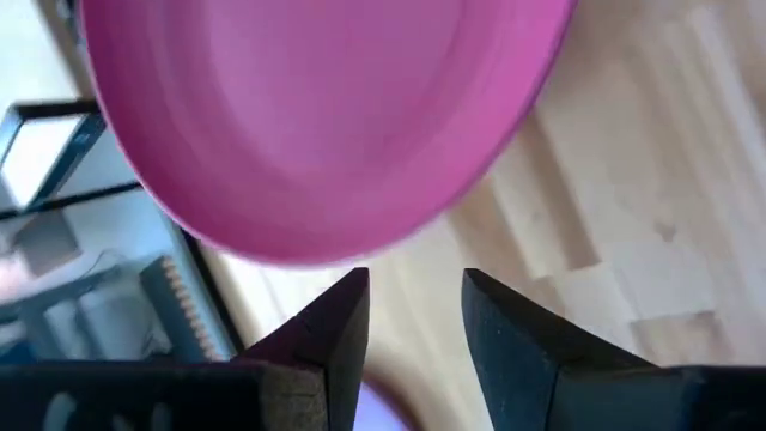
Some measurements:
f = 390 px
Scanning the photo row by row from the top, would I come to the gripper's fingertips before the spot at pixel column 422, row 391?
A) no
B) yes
B
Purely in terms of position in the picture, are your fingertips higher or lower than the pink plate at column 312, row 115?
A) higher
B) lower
B
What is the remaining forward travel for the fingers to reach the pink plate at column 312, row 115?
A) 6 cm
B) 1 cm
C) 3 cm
A
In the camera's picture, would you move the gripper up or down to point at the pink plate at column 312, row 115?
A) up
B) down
A
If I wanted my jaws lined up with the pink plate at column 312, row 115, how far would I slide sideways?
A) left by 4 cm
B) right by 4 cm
A
